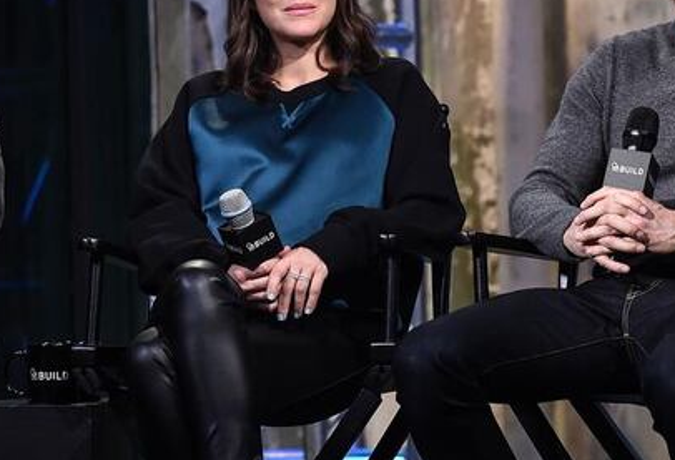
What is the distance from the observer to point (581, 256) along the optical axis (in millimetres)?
6368

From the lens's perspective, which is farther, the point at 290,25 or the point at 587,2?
the point at 587,2

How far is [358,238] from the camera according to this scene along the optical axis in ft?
21.8

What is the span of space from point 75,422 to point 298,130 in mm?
897

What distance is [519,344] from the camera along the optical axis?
20.2ft

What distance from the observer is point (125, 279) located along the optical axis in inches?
380

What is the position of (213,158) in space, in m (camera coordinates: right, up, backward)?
(-0.23, 0.14, -7.10)

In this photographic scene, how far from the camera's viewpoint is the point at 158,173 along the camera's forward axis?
23.5 feet

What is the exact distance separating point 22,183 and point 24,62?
31 centimetres

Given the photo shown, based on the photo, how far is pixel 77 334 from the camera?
370 inches

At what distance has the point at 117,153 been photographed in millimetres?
9601

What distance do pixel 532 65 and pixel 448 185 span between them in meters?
2.29

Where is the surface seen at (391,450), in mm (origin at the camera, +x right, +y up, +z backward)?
(94, -386, -6561)

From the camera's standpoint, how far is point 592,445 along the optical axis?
9192 mm

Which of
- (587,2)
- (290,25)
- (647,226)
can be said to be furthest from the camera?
(587,2)

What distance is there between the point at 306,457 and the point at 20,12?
5.03 feet

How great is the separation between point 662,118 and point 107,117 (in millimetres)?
3263

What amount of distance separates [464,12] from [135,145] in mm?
942

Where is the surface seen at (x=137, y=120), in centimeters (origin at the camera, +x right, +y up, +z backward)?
(-51, 28, -962)

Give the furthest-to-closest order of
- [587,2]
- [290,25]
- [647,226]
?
[587,2], [290,25], [647,226]

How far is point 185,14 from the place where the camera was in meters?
9.61

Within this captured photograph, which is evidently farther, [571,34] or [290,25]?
[571,34]

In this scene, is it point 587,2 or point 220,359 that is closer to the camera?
point 220,359
